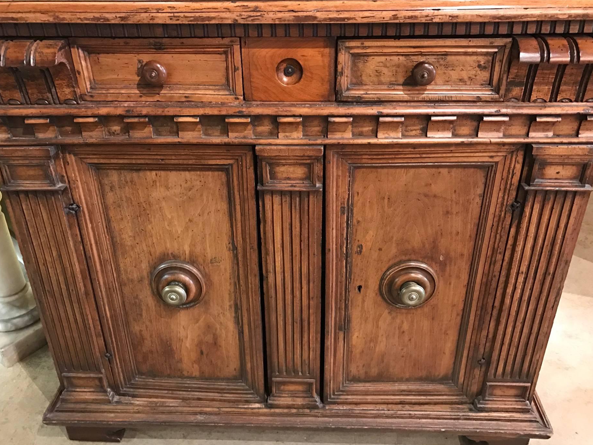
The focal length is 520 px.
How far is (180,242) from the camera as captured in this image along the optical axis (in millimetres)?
1188

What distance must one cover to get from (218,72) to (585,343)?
150 cm

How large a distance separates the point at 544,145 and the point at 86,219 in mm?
970

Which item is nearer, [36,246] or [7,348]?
[36,246]

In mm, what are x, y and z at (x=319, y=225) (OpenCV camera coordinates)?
(50, 7, 1136)

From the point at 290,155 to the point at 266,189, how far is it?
9 centimetres

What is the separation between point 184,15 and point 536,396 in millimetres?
1266

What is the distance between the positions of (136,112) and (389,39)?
50 cm

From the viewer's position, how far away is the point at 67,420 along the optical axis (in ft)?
4.48

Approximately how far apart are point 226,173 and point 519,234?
0.64 meters

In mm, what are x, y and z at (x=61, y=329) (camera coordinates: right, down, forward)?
(-584, 266, 1296)

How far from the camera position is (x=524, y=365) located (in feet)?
4.20

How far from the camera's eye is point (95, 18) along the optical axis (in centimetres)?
93

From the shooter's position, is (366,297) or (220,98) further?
(366,297)

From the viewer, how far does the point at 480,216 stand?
3.69ft

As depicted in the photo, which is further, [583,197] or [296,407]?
[296,407]

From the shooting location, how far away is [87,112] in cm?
102

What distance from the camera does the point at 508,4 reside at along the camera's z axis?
3.04 ft

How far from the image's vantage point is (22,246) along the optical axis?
46.8 inches

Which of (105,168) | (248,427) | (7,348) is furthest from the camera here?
(7,348)

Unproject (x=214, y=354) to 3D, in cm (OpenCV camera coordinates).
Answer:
(-21, 34, 134)

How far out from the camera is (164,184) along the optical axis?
1124 mm

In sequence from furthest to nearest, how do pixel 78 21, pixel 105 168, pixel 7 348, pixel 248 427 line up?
pixel 7 348 → pixel 248 427 → pixel 105 168 → pixel 78 21
